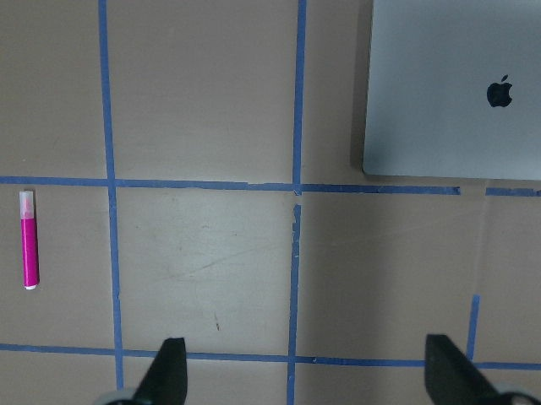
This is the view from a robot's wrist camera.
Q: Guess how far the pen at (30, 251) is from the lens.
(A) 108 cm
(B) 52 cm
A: B
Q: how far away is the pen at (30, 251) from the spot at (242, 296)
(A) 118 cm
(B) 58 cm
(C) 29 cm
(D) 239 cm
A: C
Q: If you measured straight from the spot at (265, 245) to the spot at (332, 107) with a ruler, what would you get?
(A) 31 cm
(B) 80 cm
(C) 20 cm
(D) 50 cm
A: C
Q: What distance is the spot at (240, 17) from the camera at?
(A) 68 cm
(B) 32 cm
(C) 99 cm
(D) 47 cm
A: D
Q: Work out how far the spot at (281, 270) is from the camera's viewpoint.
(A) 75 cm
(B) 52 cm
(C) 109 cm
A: B
